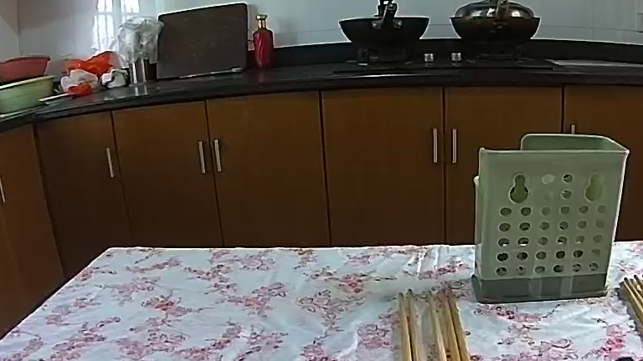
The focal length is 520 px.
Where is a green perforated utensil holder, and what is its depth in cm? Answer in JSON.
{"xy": [547, 201], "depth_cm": 42.9}
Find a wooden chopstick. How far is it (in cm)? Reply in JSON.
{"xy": [403, 314], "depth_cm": 44.2}
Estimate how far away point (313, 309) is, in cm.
46.2
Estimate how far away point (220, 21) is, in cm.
195.7
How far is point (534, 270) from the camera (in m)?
0.455
